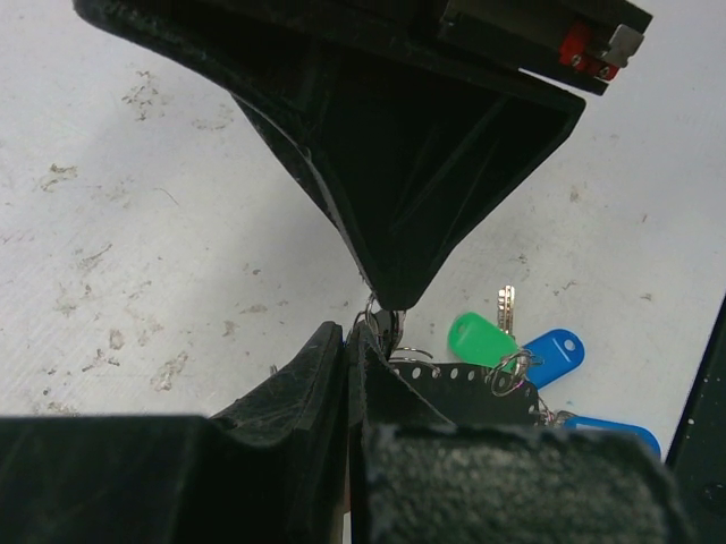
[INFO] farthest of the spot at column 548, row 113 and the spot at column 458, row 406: the spot at column 458, row 406
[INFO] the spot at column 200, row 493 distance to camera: 4 cm
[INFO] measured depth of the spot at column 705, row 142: 31 cm
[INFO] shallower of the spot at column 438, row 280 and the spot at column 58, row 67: the spot at column 438, row 280
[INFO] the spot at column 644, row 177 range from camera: 30 cm
